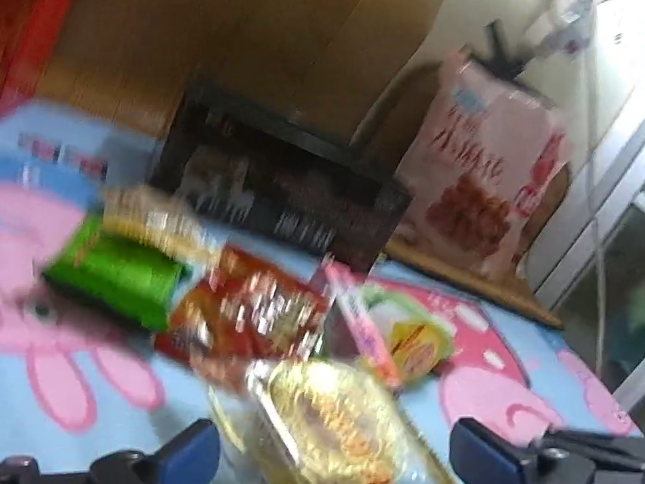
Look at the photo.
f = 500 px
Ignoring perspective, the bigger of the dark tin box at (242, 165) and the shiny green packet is the dark tin box.
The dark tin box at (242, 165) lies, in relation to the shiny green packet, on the right side of it in the image.
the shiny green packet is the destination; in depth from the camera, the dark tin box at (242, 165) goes closer
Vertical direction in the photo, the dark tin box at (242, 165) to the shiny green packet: down.
